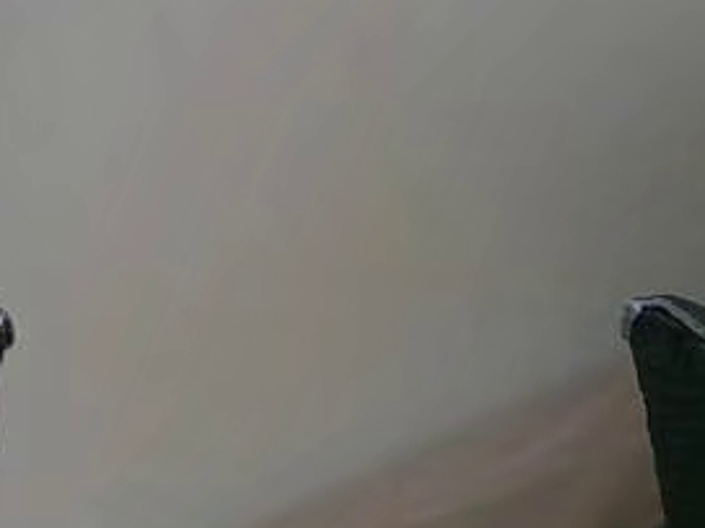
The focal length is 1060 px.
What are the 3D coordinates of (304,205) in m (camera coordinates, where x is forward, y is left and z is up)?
(0.391, 0.019, 0.022)

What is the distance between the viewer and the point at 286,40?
43.1 centimetres

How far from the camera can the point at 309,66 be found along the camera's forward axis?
16.62 inches

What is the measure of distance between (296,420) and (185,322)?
59 mm

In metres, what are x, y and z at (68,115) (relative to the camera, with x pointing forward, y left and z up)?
(0.438, 0.121, 0.064)

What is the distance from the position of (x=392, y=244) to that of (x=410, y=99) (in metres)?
0.064

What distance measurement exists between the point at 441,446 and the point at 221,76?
181 mm

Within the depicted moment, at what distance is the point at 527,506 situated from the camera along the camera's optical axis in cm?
34.7

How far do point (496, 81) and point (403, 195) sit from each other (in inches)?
2.37

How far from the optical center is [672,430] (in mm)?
106

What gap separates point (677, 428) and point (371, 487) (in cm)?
24.0

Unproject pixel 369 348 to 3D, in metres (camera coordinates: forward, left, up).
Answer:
(0.355, -0.005, -0.028)

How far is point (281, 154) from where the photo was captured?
15.94 inches

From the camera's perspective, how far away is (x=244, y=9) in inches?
17.46

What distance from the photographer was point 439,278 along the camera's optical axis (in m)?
0.363

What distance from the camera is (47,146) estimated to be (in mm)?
433

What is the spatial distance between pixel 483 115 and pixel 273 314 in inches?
4.27

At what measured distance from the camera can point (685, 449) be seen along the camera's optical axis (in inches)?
4.06
